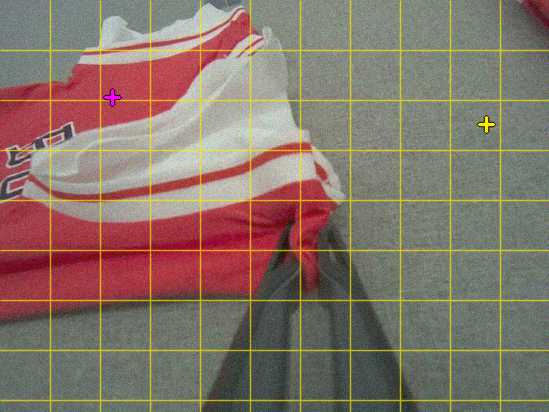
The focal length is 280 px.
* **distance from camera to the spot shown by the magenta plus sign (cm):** 21
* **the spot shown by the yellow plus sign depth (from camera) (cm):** 12
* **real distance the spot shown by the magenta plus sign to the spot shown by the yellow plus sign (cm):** 23
